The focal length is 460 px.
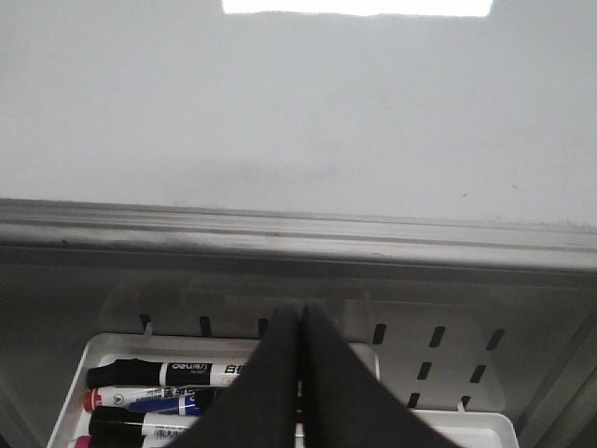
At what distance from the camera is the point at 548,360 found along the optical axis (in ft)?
1.047

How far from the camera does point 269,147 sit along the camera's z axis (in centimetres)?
20.3

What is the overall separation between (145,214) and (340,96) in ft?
0.329

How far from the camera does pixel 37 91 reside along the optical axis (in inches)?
8.03

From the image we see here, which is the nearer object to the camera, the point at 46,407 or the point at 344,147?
the point at 344,147

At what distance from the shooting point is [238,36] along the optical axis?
20.6cm

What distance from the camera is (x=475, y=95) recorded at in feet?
0.668

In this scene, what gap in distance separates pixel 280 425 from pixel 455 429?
1.182 ft

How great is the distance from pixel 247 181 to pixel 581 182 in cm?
14.6

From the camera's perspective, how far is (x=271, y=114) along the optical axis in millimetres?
204

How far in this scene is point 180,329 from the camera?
1.068 ft

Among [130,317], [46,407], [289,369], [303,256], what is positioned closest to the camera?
[289,369]

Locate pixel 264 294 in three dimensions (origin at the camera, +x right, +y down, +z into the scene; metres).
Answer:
(-0.024, 0.052, 0.293)

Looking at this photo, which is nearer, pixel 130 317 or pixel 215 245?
pixel 215 245

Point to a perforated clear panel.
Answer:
(438, 345)

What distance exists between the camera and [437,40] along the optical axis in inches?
8.07

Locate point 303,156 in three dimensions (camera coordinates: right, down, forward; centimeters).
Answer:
(0.1, -2.6, 20.3)

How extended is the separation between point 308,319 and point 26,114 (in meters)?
0.173
